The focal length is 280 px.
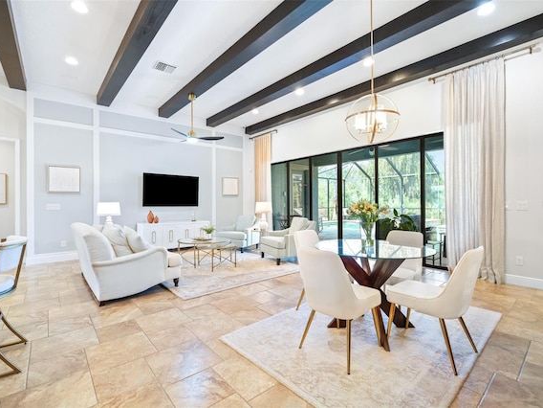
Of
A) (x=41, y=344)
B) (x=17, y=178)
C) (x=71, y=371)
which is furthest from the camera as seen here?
(x=17, y=178)

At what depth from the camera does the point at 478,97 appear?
3.92 metres

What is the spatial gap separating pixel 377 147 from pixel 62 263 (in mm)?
6277

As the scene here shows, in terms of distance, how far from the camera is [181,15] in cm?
304

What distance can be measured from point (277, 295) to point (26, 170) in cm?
507

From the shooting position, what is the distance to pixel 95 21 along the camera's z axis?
3.21m

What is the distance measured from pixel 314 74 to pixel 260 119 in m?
3.10

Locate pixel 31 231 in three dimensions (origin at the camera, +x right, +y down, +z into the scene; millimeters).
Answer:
(-4336, 491, 4966)

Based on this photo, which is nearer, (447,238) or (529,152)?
(529,152)

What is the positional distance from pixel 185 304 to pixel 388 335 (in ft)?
7.03

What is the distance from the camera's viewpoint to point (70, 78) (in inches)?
186

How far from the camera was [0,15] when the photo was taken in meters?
2.83

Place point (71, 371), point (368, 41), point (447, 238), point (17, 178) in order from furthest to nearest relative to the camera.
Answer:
point (17, 178)
point (447, 238)
point (368, 41)
point (71, 371)

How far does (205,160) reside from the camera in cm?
713

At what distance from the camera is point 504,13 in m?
3.03

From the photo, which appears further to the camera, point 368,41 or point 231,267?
point 231,267

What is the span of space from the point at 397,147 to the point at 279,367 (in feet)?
14.5

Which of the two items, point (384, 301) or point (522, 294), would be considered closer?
point (384, 301)

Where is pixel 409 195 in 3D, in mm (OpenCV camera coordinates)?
(2448, -144, 4899)

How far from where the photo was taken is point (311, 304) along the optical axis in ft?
7.03

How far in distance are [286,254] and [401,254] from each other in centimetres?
292

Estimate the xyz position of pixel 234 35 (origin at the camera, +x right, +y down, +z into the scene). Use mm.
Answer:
(-454, -2072, 3409)

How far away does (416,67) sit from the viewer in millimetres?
4069
